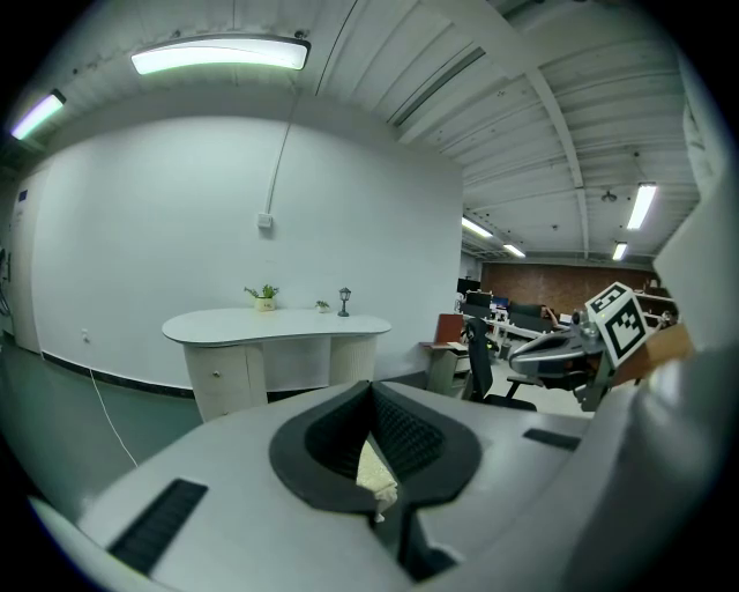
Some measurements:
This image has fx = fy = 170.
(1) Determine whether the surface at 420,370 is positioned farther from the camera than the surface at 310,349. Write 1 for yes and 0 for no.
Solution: 1
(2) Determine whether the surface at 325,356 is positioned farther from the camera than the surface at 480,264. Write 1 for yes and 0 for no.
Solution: 0
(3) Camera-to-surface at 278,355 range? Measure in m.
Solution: 1.22
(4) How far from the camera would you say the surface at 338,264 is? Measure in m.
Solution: 1.36
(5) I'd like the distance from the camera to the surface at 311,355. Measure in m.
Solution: 1.34
